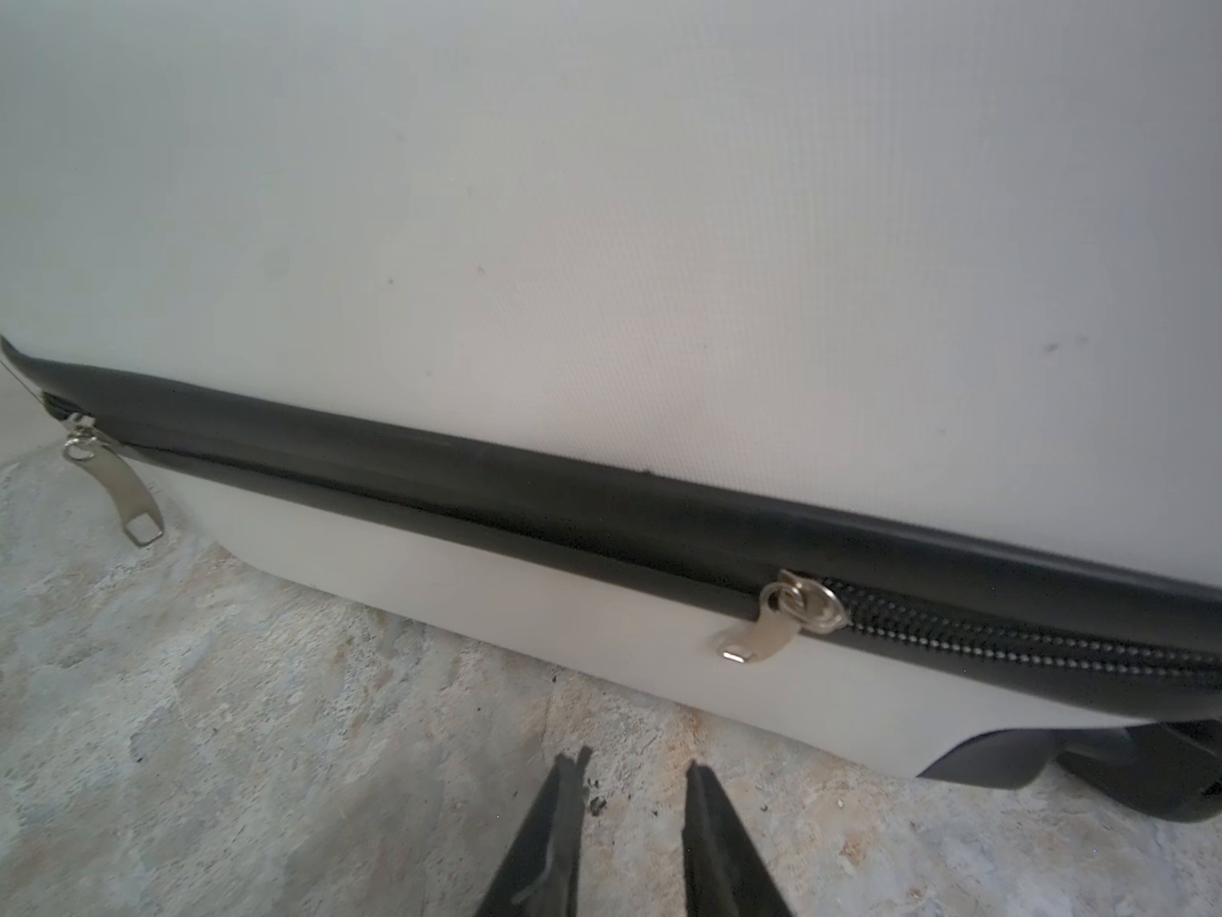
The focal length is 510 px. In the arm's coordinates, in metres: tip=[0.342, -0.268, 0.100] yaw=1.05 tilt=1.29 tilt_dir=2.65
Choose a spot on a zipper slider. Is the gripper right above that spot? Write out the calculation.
Zipper slider: pixel (800, 603)
Going straight down, the gripper lands at: (648, 899)
Offset right in the picture ≈ 0.034 m
Offset up in the picture ≈ 0.022 m
Picture right, in the arm's axes = (cos(yaw), sin(yaw)) = (cos(1.05), sin(1.05)) = (0.498, 0.867)
Picture up, in the arm's axes = (-sin(yaw), cos(yaw)) = (-0.867, 0.498)
Move = offset right · picture right + offset up · picture up = 0.034 · (0.498, 0.867) + 0.022 · (-0.867, 0.498) = (-0.002, 0.040) m
New position = tip + move = (0.342, -0.268) + (-0.002, 0.040) = (0.340, -0.228) m
Distance to move = √((-0.002)² + 0.040²) = 0.040 m
Lined up (within 0.02 m)? 0.040 ≥ 0.02, so no
